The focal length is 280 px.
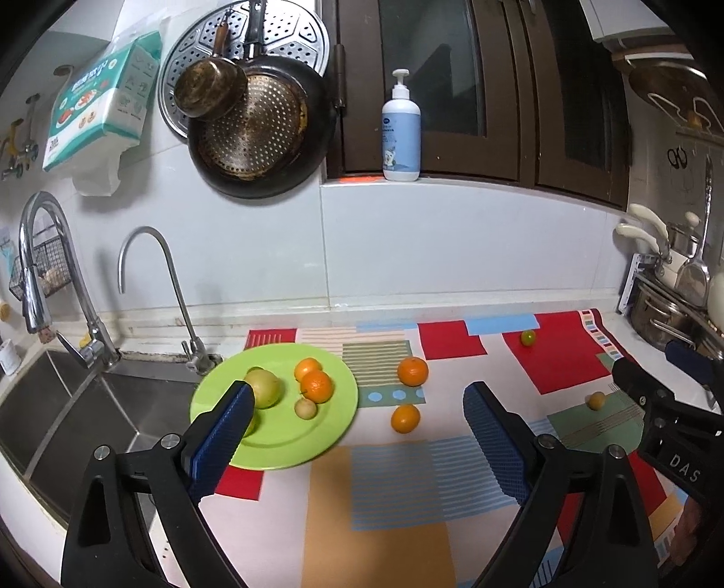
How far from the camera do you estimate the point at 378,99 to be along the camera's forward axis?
37.0cm

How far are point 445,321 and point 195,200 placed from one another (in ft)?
1.545

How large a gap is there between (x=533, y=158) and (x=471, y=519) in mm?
590

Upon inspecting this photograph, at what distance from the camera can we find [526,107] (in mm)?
359

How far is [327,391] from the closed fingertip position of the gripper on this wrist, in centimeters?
20.6

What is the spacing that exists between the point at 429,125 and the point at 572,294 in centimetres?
45.2

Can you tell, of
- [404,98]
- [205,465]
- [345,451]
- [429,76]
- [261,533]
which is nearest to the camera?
[205,465]

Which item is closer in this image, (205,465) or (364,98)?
(205,465)

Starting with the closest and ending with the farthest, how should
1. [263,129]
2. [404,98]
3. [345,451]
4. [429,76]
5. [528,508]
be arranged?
[528,508] < [345,451] < [263,129] < [404,98] < [429,76]

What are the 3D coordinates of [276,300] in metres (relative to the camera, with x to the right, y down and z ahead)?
(-0.142, -0.012, 0.469)

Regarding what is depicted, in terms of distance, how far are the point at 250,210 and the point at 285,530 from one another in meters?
0.422

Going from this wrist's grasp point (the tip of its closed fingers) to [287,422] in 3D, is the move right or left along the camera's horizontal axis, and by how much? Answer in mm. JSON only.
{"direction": "left", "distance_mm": 85}

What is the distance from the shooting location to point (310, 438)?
275 millimetres

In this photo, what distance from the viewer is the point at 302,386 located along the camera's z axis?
0.322 m

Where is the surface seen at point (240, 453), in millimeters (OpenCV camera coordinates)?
(-127, 157, 250)

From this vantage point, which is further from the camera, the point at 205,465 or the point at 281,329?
the point at 281,329

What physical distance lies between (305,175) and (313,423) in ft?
1.079

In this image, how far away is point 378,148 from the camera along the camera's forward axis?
0.414 metres

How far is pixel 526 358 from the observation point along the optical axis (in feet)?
1.274

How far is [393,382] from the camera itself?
1.203 ft

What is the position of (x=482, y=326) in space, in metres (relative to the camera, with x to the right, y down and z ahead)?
(0.218, 0.033, 0.456)

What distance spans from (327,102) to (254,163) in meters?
0.131

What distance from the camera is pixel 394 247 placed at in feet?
1.414

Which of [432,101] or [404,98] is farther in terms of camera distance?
[432,101]

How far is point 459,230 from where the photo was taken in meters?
0.418

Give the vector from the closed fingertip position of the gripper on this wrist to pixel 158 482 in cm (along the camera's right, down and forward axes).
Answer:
(-5.2, 1.1, -8.3)

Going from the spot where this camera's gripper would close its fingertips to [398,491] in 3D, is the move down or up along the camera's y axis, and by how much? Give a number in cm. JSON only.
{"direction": "down", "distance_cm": 14.4}
